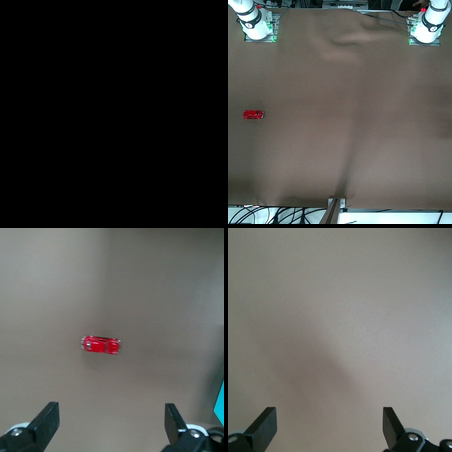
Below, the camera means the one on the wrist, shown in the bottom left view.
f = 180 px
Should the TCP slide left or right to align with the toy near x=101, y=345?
left
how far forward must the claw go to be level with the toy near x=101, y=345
347 mm
